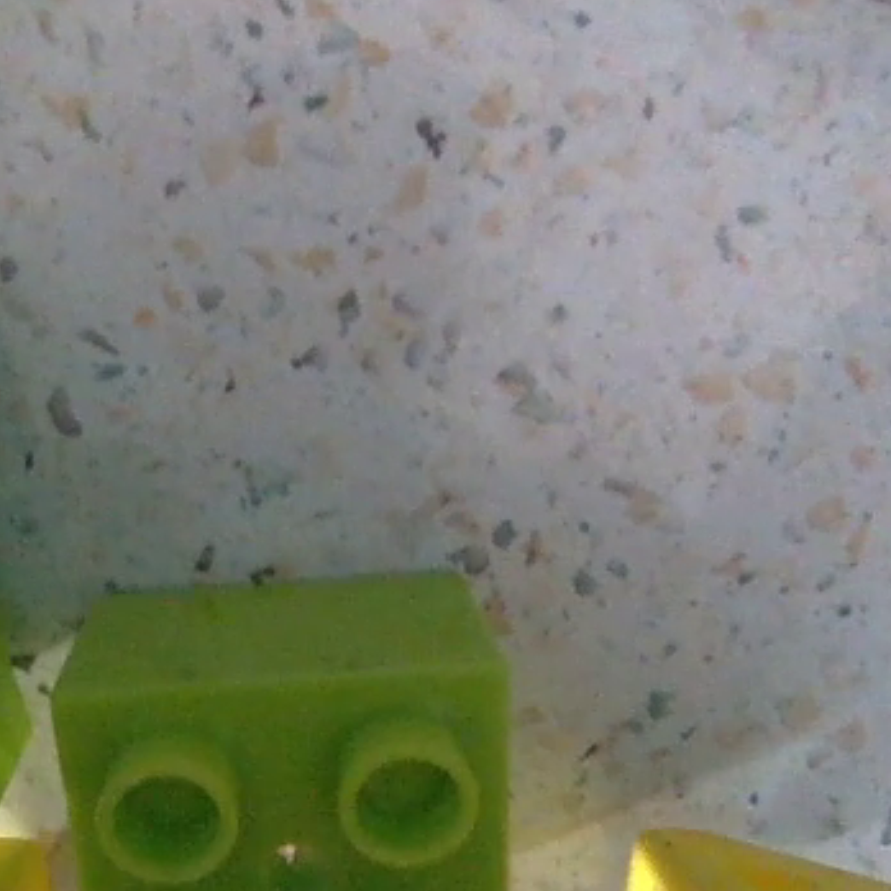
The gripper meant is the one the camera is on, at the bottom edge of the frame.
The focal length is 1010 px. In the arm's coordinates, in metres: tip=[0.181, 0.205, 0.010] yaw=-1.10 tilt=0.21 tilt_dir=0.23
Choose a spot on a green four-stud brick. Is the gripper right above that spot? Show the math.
Green four-stud brick: pixel (280, 846)
Spot straight below the gripper: (336, 884)
Error right in the picture ≈ -0.005 m
Error up in the picture ≈ 0.015 m
Picture right, in the arm's axes = (cos(yaw), sin(yaw)) = (cos(-1.10), sin(-1.10)) = (0.454, -0.891)
Picture up, in the arm's axes = (-sin(yaw), cos(yaw)) = (0.891, 0.454)
Move = error right · picture right + error up · picture up = -0.005 · (0.454, -0.891) + 0.015 · (0.891, 0.454) = (0.011, 0.011) m
New position = tip + move = (0.181, 0.205) + (0.011, 0.011) = (0.192, 0.216) m
Length of the move = √(0.011² + 0.011²) = 0.016 m
Lined up (within 0.02 m)? 0.016 < 0.02, so yes
